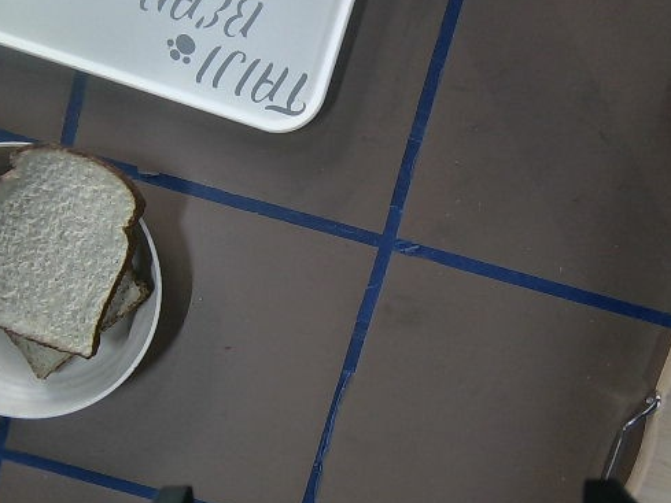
Let me know the depth of the surface at <386, 169>. A rough figure will do. Answer in a sentence. -> The camera is 46 cm from the surface at <386, 169>.
Let me know the depth of the surface at <454, 273>. A rough figure will do. Answer in a sentence. -> The camera is 47 cm from the surface at <454, 273>.
Let me know the depth of the surface at <132, 374>. A rough figure will do. Answer in a sentence. -> The camera is 49 cm from the surface at <132, 374>.
